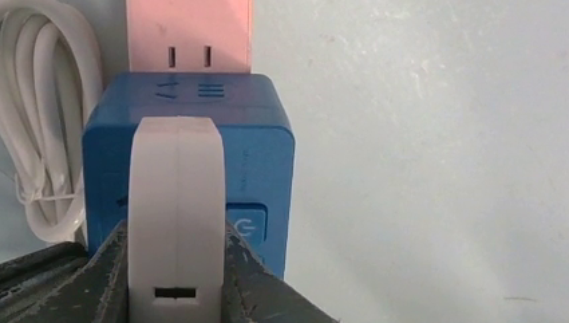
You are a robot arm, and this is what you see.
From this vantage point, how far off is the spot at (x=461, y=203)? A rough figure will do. 28 centimeters.
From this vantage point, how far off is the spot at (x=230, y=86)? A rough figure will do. 19 centimeters.
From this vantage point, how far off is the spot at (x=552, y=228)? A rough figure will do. 29 centimeters.
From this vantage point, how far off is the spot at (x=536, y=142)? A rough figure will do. 27 centimeters.
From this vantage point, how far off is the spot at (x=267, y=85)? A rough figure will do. 20 centimeters.
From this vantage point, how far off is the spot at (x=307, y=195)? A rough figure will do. 27 centimeters.
